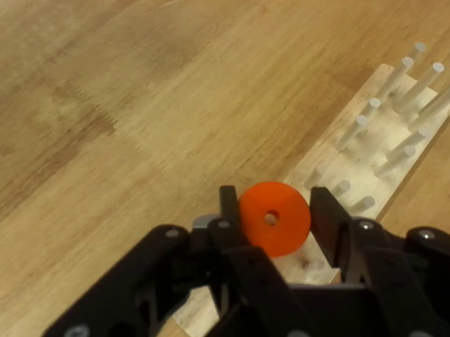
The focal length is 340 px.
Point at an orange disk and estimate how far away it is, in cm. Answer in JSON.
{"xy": [273, 236], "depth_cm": 16.6}
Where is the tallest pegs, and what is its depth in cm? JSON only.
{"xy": [419, 89], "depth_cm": 20.3}
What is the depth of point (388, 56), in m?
0.256
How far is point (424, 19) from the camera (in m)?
0.269
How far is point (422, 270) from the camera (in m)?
0.115
